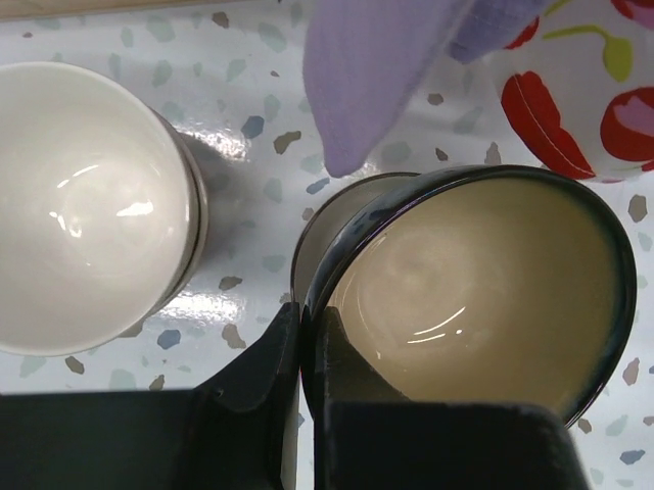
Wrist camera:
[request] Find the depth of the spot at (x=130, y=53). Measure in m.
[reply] The depth of the spot at (x=130, y=53) is 0.234 m.
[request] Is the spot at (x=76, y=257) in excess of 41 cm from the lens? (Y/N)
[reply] N
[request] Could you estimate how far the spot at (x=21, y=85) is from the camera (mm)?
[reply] The spot at (x=21, y=85) lies at roughly 159 mm from the camera.
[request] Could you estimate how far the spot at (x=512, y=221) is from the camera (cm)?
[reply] Looking through the camera, the spot at (x=512, y=221) is about 15.1 cm away.
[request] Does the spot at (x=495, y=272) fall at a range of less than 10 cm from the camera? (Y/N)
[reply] N
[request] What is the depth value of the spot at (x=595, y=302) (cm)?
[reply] From the lens, the spot at (x=595, y=302) is about 14.9 cm away.
